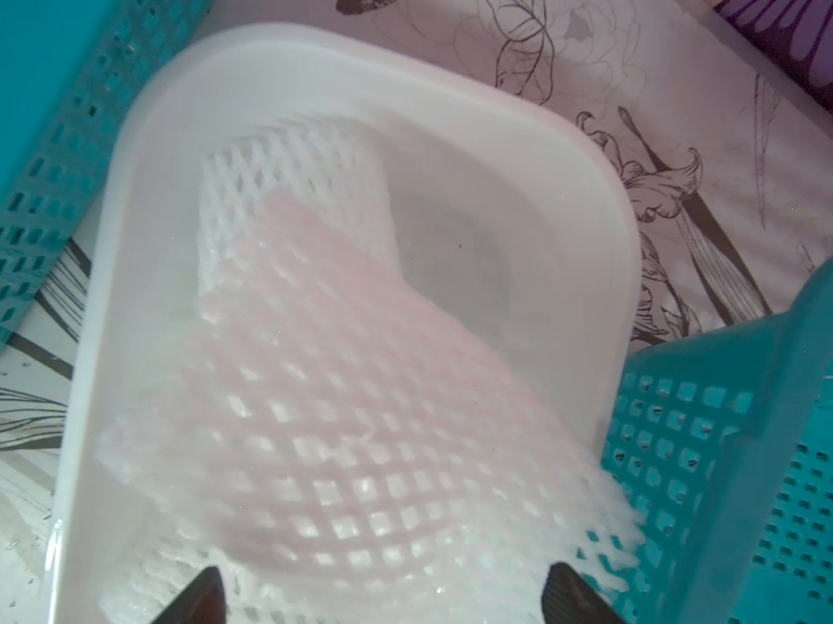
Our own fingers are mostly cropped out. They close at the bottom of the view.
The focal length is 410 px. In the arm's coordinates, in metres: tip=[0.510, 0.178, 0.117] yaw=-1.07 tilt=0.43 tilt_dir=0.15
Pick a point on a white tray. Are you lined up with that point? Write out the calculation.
White tray: at (443, 83)
Spot straight below the gripper: (378, 554)
Offset right in the picture ≈ 0.021 m
Offset up in the picture ≈ 0.124 m
Picture right, in the arm's axes = (cos(yaw), sin(yaw)) = (cos(-1.07), sin(-1.07)) = (0.480, -0.877)
Picture up, in the arm's axes = (-sin(yaw), cos(yaw)) = (0.877, 0.480)
Move = offset right × picture right + offset up × picture up = 0.021 × (0.480, -0.877) + 0.124 × (0.877, 0.480) = (0.119, 0.041) m
Goal = tip + move = (0.510, 0.178) + (0.119, 0.041) = (0.629, 0.219) m
Distance to move = √(0.119² + 0.041²) = 0.126 m
Lined up (within 0.02 m)? 0.126 ≥ 0.02, so no
